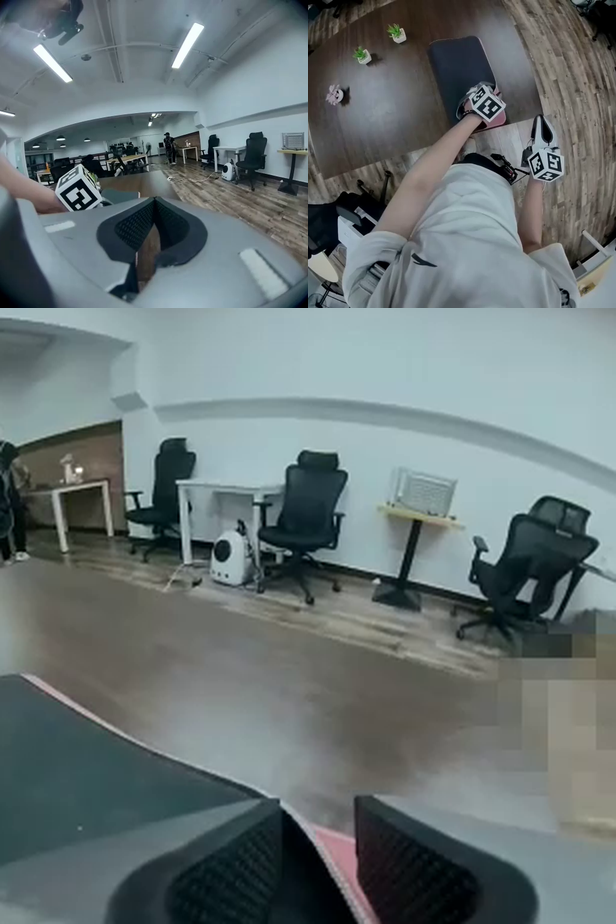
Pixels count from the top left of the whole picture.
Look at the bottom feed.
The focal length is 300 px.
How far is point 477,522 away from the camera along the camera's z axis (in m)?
2.159

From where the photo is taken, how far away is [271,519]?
255.2 centimetres

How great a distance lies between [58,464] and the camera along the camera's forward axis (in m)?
3.058

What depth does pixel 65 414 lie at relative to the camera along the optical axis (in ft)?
8.775

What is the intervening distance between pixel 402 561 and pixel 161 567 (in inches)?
82.09

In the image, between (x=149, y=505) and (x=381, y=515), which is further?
(x=149, y=505)

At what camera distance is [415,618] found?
6.955 ft

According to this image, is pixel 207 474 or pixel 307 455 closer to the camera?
pixel 307 455

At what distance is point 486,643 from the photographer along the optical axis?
193.3 cm

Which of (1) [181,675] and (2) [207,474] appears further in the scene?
(2) [207,474]

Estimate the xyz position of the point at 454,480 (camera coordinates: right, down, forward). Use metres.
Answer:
(0.942, -0.889, 1.772)

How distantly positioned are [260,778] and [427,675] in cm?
17.5

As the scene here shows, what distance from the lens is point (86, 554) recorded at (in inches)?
107.31

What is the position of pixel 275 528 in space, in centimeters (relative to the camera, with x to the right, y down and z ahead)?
(-24.5, -65.5, 221.7)

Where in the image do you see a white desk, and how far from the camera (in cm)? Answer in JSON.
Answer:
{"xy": [58, 521], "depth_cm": 265.0}

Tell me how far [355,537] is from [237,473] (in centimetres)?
122.3

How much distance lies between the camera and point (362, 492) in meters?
2.367

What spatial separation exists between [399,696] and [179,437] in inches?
127.97
